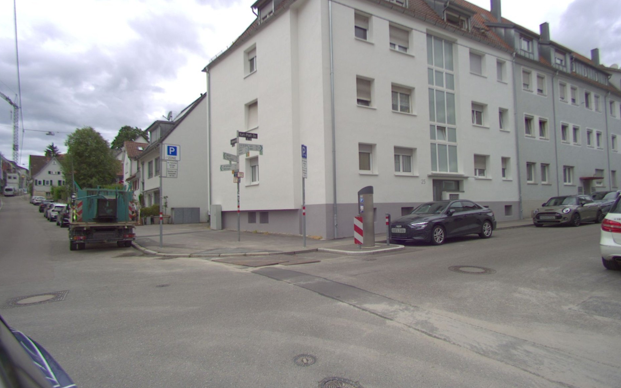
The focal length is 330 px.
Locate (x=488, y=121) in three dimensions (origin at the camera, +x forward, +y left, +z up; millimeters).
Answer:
(18514, -9859, 3883)

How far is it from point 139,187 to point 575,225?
33.0 m

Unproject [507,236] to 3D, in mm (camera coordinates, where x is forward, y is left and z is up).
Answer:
(12483, -7336, -1554)

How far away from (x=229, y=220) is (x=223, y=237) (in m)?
2.53

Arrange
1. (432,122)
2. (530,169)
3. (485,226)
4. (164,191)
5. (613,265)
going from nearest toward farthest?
1. (613,265)
2. (485,226)
3. (432,122)
4. (530,169)
5. (164,191)

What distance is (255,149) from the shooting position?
43.3 feet

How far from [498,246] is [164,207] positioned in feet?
77.1

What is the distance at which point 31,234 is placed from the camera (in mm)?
21206

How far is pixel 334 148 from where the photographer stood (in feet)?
42.8

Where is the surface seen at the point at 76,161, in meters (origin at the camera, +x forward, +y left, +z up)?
(45.06, 32.23, 4.30)

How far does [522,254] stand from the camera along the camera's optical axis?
841 centimetres

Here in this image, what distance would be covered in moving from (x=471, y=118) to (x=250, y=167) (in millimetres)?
12266

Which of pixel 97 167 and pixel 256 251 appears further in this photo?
pixel 97 167

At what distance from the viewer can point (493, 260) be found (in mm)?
7733

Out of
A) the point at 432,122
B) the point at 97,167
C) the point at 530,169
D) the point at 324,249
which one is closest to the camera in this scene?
the point at 324,249

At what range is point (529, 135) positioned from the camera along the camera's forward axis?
2117 centimetres

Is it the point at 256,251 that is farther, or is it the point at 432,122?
the point at 432,122

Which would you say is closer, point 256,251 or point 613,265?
point 613,265

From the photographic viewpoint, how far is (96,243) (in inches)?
460

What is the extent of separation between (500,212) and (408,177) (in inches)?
289

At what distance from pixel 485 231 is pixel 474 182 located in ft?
20.9

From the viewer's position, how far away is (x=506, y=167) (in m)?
19.4

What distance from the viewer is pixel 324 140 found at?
12.9 metres
